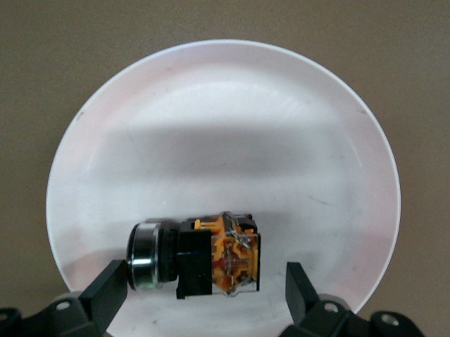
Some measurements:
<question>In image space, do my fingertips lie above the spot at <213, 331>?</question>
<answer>Yes.</answer>
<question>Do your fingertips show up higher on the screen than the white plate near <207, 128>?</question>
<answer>No.</answer>
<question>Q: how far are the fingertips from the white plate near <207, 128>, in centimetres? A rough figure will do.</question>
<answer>The gap is 8 centimetres.</answer>
